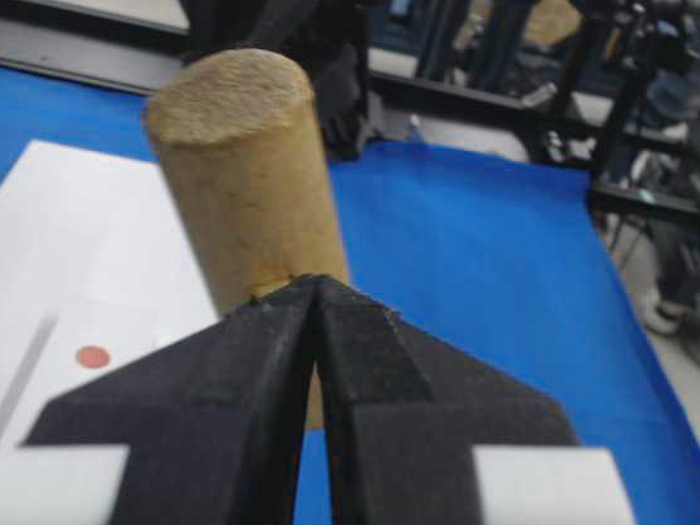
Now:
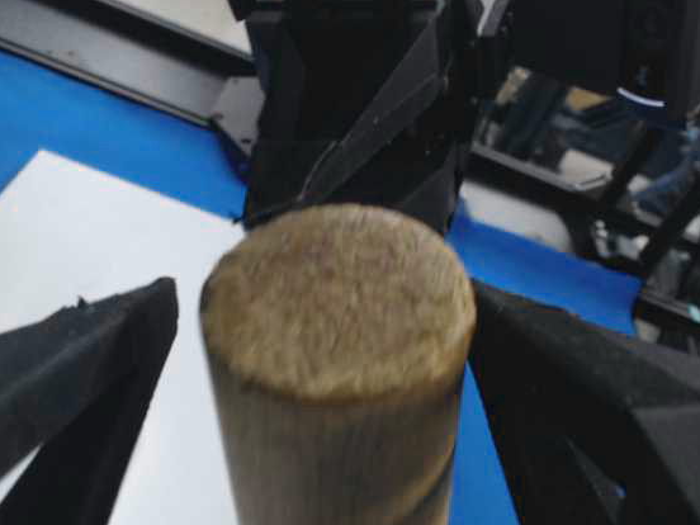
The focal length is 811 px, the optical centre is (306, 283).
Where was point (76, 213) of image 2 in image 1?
[73, 188]
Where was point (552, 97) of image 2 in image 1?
[509, 35]
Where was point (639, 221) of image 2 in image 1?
[586, 125]
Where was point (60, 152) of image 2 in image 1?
[49, 140]
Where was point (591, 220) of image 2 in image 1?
[542, 131]
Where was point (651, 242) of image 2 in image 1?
[598, 142]
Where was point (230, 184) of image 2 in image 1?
hidden
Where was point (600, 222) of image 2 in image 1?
[552, 132]
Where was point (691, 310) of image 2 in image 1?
[642, 193]
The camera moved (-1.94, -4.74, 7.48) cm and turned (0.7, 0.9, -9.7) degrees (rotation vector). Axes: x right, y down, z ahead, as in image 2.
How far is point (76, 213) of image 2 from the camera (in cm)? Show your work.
Same point in image 1: (73, 188)
Lens distortion: small
Without the rotation = (73, 188) rotated by (-0.7, -0.9, 9.7) degrees = (78, 159)
Disparity in y = 159 − 213 = -54 px
Pixels from centre = 159 − 283 = -124 px
Depth = (focal length × move down − pixels from centre × move ahead) / disparity = (811 × (-4.74) − (-124) × 7.48) / (-54) = (-3844.14 − (-927.52)) / (-54) = -2916.62 / (-54) = 54.0 cm
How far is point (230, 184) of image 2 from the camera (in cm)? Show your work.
Same point in image 1: hidden, so can't triangulate
Estimated depth ≈ 62.6 cm
